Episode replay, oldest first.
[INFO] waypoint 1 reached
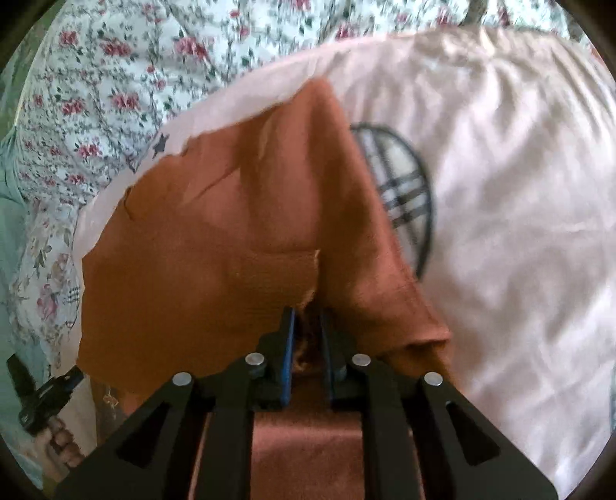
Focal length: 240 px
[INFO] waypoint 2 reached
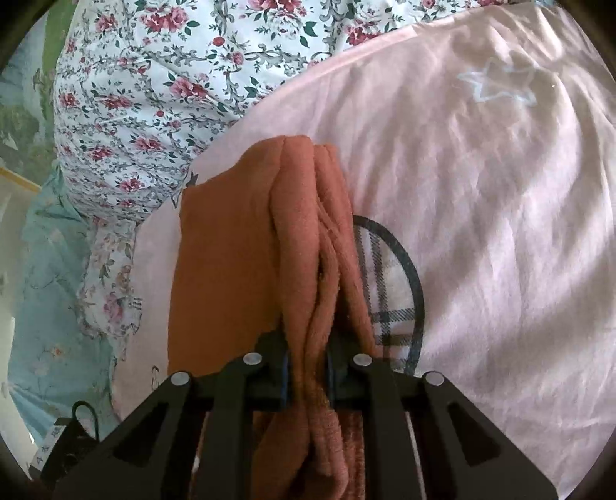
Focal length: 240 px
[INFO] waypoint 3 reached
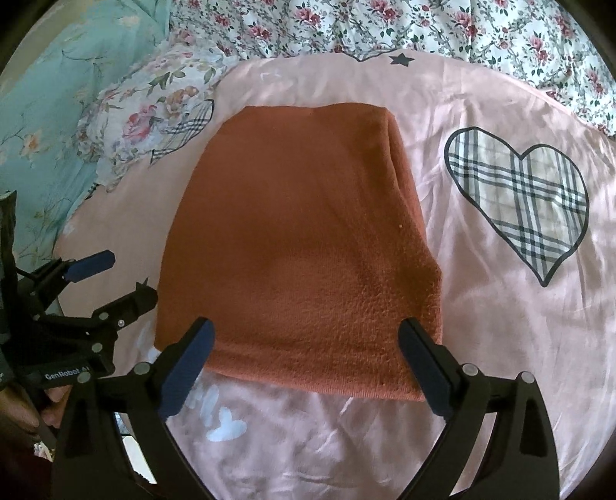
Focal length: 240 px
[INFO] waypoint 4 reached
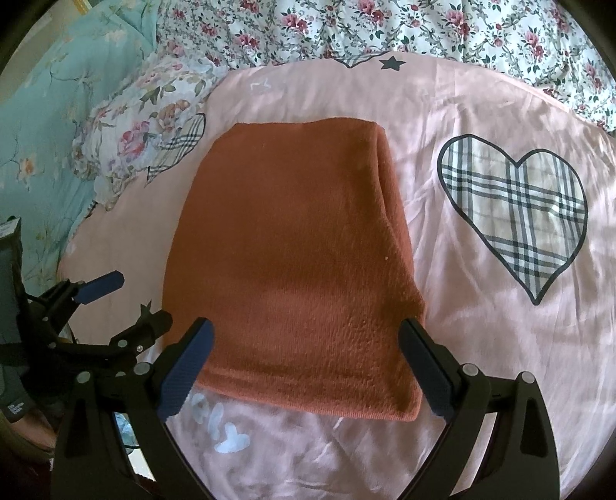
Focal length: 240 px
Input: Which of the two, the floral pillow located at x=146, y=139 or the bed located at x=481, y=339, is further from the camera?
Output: the floral pillow
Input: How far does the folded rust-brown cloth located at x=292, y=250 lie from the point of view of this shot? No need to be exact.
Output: approx. 181mm
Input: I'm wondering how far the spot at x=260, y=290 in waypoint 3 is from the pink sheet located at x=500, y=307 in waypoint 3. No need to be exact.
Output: approx. 186mm
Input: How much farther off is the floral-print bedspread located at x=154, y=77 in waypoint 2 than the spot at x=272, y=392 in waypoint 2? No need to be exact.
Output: approx. 103mm
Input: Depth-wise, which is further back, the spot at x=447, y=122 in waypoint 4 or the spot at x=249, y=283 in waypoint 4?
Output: the spot at x=447, y=122 in waypoint 4
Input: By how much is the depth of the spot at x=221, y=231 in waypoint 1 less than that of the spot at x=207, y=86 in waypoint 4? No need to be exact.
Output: 238mm
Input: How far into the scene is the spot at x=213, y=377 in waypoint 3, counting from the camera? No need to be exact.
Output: approx. 175mm
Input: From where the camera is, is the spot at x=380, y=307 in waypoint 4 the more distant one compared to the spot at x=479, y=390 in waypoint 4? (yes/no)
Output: yes
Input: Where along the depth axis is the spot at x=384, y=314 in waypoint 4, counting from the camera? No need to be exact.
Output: approx. 143mm
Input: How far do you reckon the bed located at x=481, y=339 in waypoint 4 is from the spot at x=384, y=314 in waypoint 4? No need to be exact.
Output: approx. 92mm
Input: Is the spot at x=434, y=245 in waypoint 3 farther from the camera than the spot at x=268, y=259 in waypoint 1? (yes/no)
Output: yes
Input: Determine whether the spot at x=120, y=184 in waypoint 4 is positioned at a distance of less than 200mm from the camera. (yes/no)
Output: no
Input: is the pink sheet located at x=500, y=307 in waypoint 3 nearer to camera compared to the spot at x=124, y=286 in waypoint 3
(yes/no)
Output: yes
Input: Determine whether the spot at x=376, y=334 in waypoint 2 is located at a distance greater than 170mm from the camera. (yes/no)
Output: no
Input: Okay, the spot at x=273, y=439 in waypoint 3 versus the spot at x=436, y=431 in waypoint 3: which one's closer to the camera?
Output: the spot at x=436, y=431 in waypoint 3
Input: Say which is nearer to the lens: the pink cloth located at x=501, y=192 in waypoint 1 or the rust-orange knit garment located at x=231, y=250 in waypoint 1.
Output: the pink cloth
